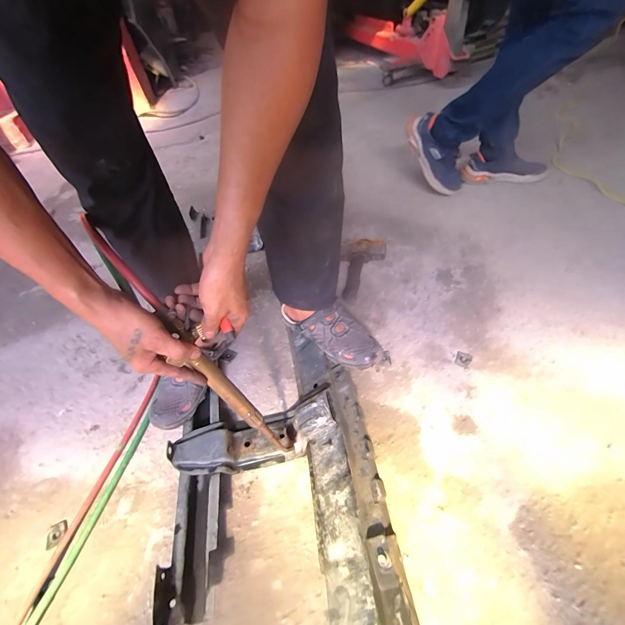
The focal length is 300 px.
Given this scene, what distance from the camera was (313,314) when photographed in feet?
2.057

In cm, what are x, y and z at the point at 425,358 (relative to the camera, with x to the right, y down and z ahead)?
(26.7, 10.8, 71.0)

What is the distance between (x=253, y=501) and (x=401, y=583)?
0.284m

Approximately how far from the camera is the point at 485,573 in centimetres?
46.7

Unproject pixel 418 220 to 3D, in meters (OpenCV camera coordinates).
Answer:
(0.369, -0.321, 1.047)

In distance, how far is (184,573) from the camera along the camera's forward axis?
45.3 centimetres

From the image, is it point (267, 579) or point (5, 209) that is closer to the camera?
point (5, 209)

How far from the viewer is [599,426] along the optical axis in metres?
0.585

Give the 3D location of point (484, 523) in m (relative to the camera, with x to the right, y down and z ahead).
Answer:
(0.290, 0.355, 0.506)

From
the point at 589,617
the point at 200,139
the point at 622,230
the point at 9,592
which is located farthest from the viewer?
the point at 200,139

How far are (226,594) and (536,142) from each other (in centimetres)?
187.2

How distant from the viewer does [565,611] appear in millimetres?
431

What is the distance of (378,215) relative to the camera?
3.676 ft

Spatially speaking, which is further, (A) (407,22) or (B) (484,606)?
(A) (407,22)

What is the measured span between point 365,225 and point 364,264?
8.31 inches

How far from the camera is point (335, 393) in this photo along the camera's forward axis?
568mm

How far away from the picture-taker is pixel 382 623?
0.358 metres

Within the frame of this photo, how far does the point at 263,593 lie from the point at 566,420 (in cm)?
64.0

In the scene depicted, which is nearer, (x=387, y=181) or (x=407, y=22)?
(x=387, y=181)

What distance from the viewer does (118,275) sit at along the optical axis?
1.239 ft

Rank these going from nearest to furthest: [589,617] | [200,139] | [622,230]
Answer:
1. [589,617]
2. [622,230]
3. [200,139]

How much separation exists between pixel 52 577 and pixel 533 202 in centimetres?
156.3

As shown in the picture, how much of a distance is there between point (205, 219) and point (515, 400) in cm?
112.0
